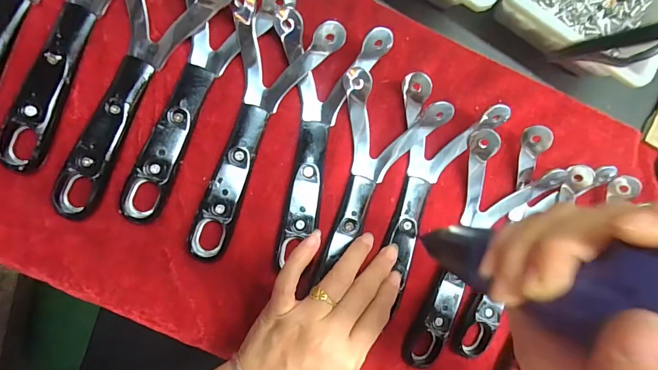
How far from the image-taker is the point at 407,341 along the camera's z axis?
315mm

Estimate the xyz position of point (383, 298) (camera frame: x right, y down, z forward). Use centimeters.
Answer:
(4.1, 8.5, 27.8)

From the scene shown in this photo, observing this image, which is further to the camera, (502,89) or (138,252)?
(502,89)

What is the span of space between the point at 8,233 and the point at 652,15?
545 millimetres

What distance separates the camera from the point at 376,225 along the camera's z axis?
0.31m

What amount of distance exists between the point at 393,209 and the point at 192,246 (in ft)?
0.54

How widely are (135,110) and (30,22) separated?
94 millimetres

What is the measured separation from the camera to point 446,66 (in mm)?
321

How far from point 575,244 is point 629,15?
294mm

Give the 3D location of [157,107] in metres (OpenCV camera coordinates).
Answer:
(-0.130, -0.059, 0.280)

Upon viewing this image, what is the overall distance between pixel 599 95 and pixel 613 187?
96 mm

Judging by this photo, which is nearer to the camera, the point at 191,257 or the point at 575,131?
the point at 191,257

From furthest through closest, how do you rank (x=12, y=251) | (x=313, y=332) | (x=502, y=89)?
(x=502, y=89), (x=12, y=251), (x=313, y=332)

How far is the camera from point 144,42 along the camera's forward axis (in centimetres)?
28.0

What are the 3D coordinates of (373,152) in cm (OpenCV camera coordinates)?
(3.7, -2.7, 31.1)

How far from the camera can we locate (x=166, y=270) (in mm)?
280

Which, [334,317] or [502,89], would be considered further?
[502,89]

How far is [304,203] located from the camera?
29.1 centimetres

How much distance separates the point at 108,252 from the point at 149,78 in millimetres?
134

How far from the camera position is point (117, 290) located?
0.28 metres

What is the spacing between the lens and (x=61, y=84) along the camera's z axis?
26.2 cm

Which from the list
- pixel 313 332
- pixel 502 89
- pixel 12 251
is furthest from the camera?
pixel 502 89

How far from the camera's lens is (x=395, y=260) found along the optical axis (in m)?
0.30
